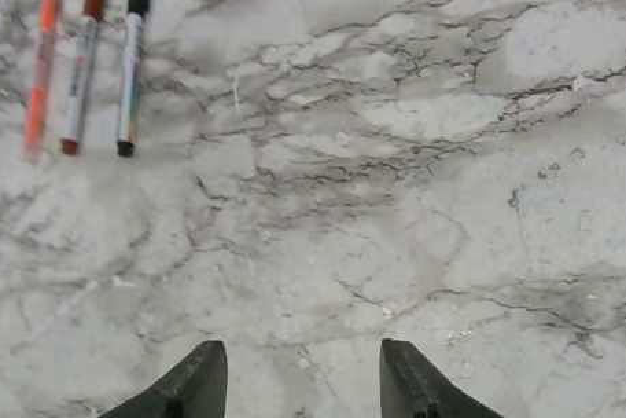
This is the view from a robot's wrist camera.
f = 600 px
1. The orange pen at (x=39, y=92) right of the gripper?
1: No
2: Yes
1
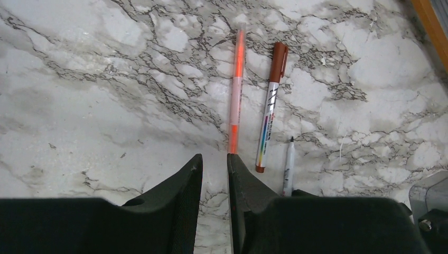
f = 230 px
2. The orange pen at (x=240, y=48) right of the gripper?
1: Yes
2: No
1
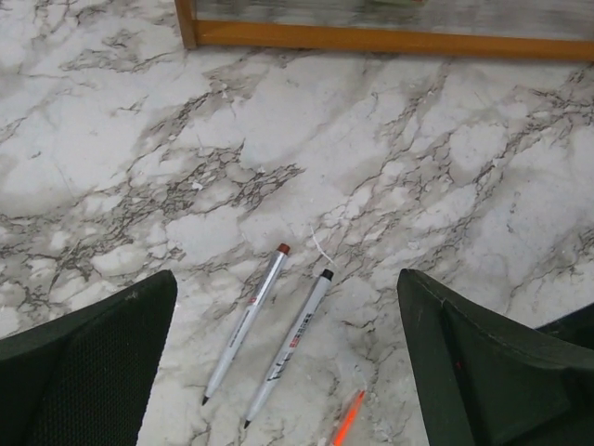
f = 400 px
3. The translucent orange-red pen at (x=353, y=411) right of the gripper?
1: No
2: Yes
2
